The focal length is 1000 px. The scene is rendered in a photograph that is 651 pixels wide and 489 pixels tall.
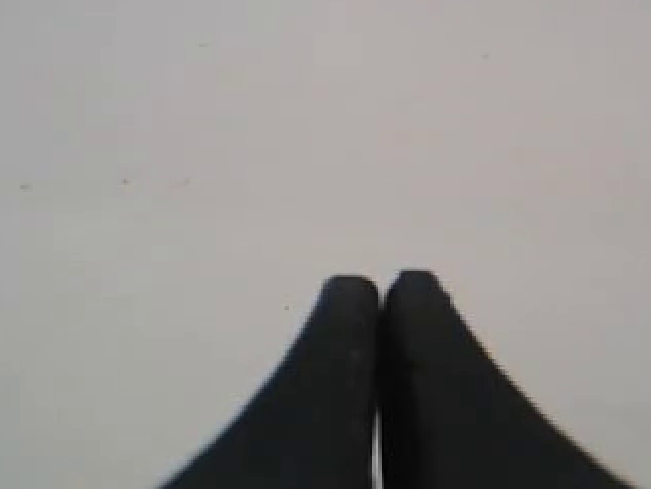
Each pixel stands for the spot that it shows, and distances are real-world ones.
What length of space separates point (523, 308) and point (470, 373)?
12.45 inches

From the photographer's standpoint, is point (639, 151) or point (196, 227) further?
point (639, 151)

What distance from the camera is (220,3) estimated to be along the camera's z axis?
23.77 inches

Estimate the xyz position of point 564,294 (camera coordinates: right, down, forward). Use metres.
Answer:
(0.097, 0.020, 0.409)

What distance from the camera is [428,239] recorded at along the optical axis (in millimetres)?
433

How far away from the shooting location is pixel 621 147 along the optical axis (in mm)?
499

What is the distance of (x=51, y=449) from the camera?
0.340 metres

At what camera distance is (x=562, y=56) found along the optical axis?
573 millimetres

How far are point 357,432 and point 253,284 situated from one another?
1.060 ft

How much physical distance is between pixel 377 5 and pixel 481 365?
544 millimetres

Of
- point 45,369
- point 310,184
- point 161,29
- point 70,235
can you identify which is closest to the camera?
point 45,369

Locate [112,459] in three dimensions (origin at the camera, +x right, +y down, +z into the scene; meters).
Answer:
(-0.068, 0.068, 0.338)

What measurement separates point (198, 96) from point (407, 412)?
0.442 meters

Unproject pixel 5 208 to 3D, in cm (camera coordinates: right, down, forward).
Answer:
(-13.6, -1.6, 43.6)

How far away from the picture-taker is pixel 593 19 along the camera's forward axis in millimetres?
616

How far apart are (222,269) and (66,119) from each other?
0.138 meters

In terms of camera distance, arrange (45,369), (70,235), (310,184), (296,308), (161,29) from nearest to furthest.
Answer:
(45,369), (296,308), (70,235), (310,184), (161,29)

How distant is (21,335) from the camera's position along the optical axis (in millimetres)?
379

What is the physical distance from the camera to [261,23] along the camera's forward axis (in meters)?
0.584

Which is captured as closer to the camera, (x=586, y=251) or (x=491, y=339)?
(x=491, y=339)

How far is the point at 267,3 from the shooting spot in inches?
23.91

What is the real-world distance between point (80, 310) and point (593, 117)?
0.929 ft
